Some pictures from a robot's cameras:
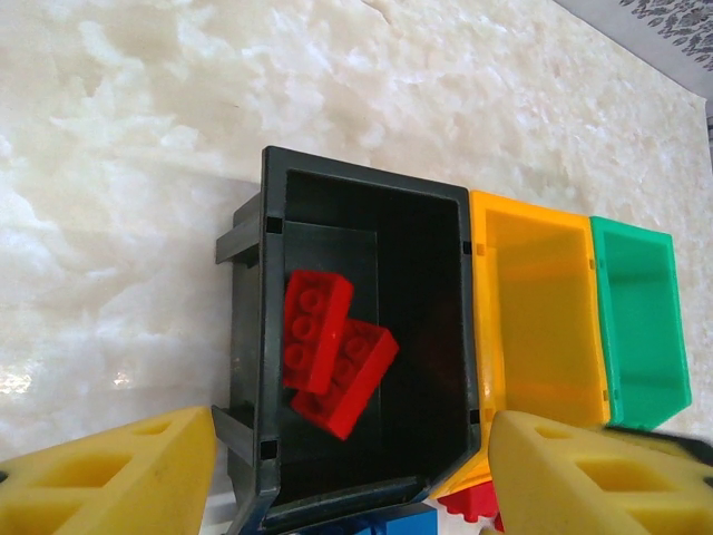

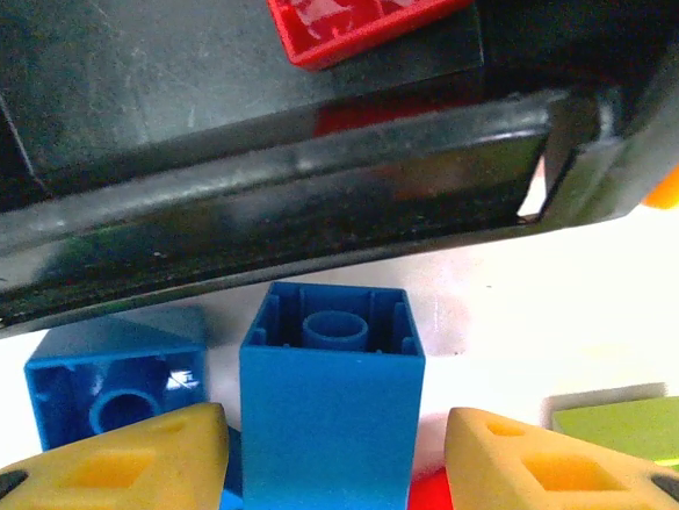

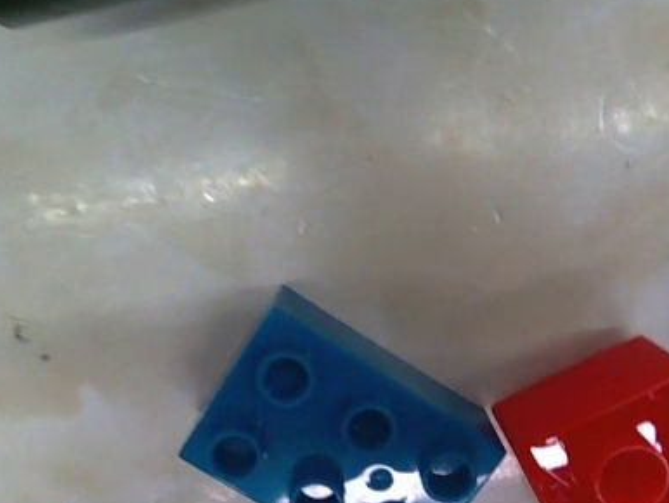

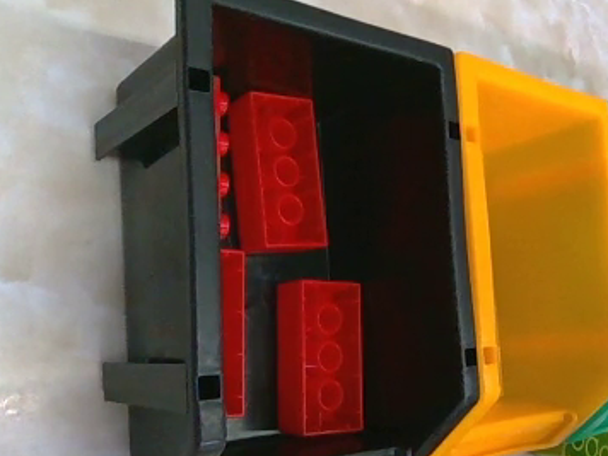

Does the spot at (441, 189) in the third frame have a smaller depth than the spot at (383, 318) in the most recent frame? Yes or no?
yes
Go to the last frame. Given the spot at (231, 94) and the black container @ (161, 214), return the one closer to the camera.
the black container @ (161, 214)
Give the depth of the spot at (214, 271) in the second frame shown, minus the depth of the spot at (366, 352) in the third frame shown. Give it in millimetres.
-50 mm
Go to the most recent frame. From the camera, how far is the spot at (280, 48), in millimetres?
244 mm
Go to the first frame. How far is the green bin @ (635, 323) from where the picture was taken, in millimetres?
379 mm
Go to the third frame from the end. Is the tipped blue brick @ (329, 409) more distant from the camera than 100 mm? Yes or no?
no
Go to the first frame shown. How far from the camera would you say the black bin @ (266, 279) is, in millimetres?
177 mm
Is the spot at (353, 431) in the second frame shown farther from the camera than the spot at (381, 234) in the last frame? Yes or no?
no
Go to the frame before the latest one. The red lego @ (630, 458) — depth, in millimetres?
114 mm
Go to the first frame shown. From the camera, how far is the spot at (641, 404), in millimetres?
373 mm
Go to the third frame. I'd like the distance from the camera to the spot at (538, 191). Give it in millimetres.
126 mm
